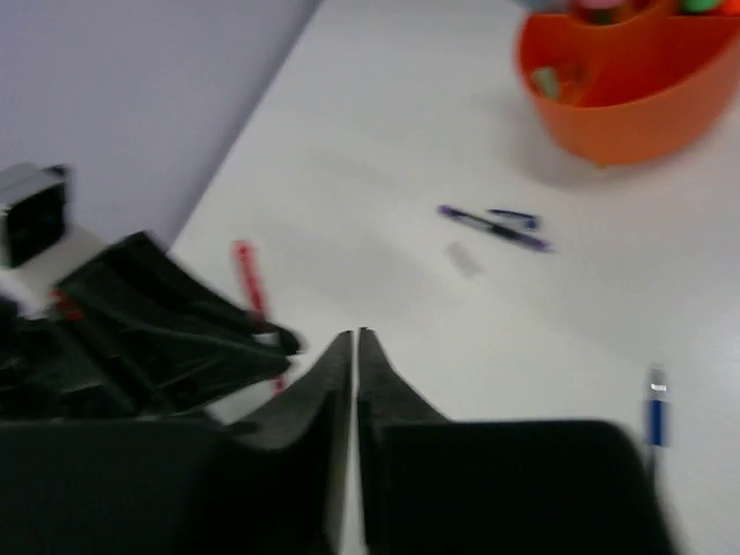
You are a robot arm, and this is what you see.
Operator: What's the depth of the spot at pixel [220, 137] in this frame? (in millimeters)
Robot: around 715 mm
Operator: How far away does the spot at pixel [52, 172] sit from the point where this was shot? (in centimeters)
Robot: around 23.5 cm
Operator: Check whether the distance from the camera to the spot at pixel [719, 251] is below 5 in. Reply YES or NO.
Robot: NO
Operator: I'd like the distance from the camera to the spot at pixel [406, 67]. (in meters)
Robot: around 0.549 m
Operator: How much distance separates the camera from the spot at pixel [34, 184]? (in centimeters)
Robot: around 22.4 cm
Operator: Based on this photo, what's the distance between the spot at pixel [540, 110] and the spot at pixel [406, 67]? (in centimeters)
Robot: around 25.0 cm
